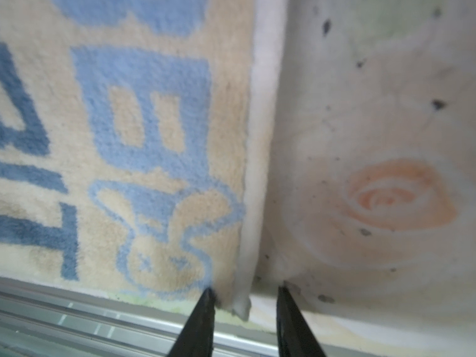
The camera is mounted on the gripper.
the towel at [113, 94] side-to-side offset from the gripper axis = left: 4 centimetres
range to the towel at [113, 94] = 6 centimetres
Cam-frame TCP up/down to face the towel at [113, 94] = up
